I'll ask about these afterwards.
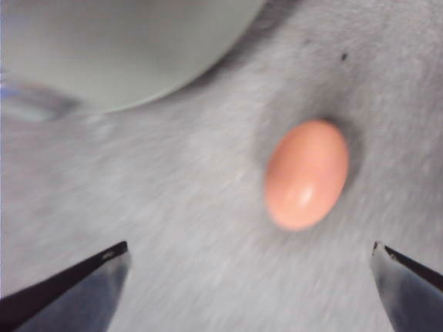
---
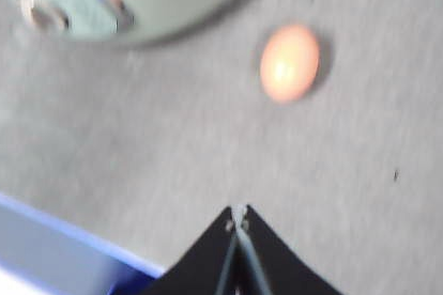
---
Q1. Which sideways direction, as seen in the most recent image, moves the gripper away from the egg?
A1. Left

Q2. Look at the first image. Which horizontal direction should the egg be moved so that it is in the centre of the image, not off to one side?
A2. Left

